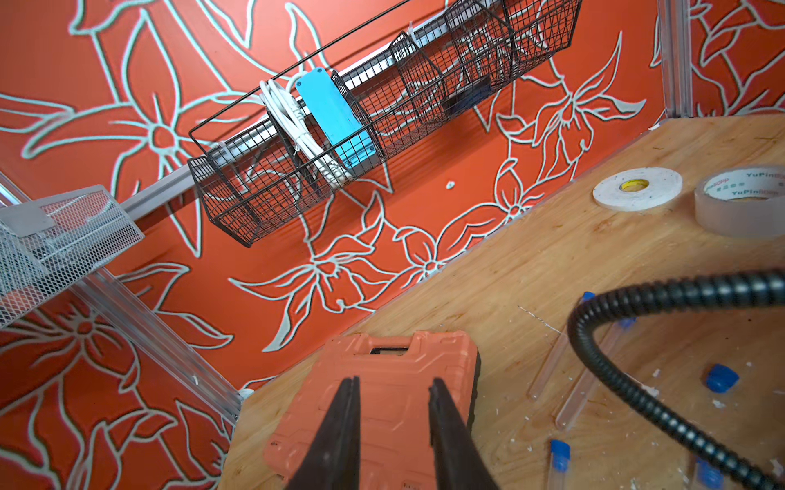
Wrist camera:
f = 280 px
Query: Between the blue stopper at (721, 380) and the orange case at (396, 378), which sits closer to the robot's fingertips?
Result: the orange case
Query: To be centred horizontally in the shot, must the test tube at (535, 390) move to the right or to the left?
Result: left
